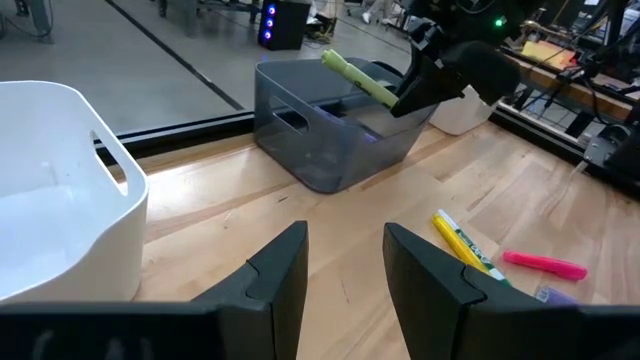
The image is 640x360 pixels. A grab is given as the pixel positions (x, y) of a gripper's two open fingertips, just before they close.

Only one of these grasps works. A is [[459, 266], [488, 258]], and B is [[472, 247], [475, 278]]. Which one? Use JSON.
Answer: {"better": "A", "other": "slips"}

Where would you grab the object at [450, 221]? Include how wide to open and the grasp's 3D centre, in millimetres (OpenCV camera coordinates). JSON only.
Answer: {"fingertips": [[429, 211], [488, 282]], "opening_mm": 90, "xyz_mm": [131, 60, 315]}

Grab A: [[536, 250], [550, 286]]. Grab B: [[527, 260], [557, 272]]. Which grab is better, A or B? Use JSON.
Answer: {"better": "A", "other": "too_narrow"}

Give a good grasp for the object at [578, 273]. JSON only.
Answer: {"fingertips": [[534, 247], [560, 290]]}

